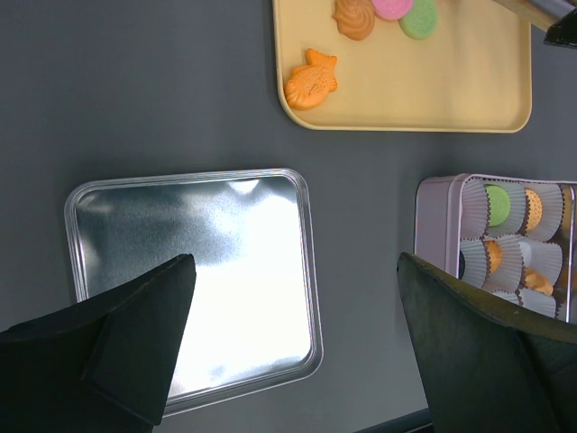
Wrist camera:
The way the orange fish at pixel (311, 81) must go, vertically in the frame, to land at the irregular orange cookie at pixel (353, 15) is up.
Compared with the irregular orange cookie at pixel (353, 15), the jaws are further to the left in the image.
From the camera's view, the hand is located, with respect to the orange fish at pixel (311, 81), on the left.
